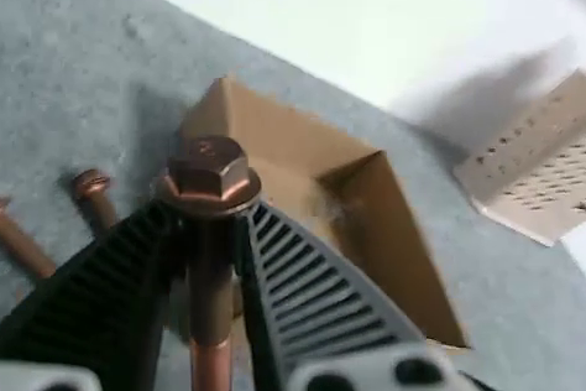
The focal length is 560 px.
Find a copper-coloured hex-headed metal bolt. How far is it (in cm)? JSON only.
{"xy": [89, 186], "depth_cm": 28.5}
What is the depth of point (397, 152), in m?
0.60
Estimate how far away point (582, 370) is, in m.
0.50
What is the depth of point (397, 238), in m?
0.39
